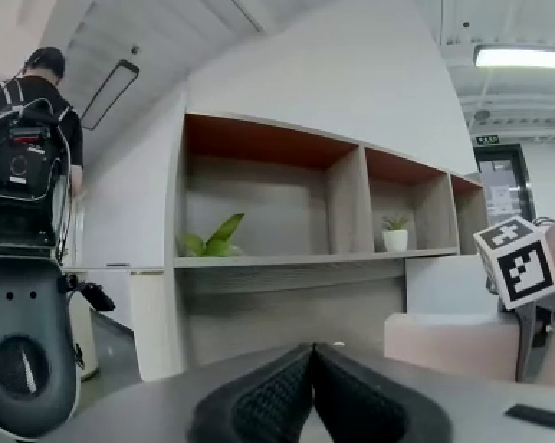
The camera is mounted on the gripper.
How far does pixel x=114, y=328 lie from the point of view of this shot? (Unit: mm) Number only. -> 2034
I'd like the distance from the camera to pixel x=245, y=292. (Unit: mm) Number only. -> 397
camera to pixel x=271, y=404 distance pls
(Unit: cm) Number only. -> 6.7
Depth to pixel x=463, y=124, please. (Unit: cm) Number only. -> 68.7
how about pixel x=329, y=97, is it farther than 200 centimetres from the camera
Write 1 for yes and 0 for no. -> 0
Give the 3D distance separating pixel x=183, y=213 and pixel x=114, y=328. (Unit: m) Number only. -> 2.675
